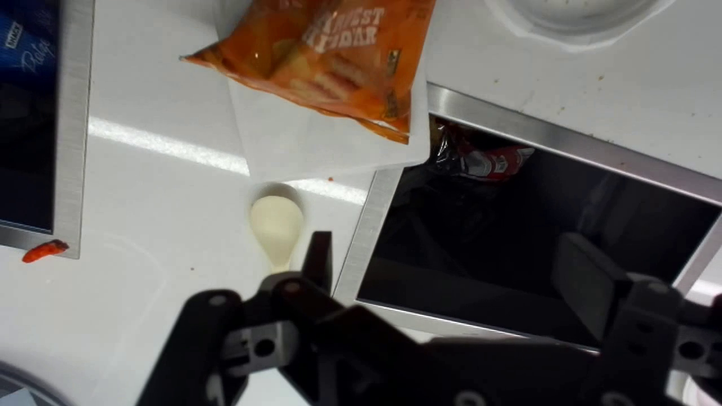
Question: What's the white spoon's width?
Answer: Maybe 3.6 centimetres.

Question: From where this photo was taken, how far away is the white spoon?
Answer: 29.5 centimetres or so.

